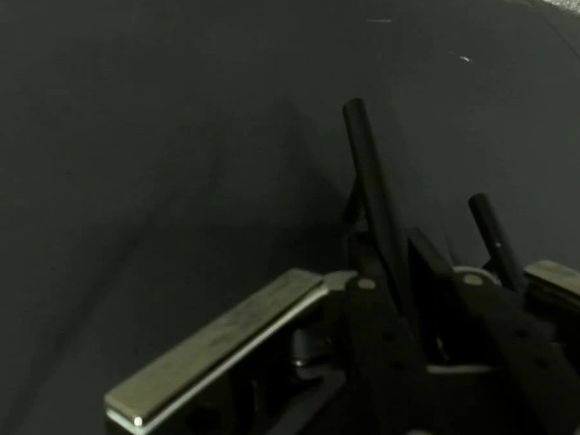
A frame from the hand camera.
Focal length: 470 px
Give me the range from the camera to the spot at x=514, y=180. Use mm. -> 336 millimetres
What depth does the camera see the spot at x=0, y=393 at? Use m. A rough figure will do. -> 0.16 metres
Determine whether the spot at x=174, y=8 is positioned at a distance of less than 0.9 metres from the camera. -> yes
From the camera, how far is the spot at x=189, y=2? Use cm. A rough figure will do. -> 38 centimetres
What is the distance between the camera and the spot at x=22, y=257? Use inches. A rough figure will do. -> 8 inches
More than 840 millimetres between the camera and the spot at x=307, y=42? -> no
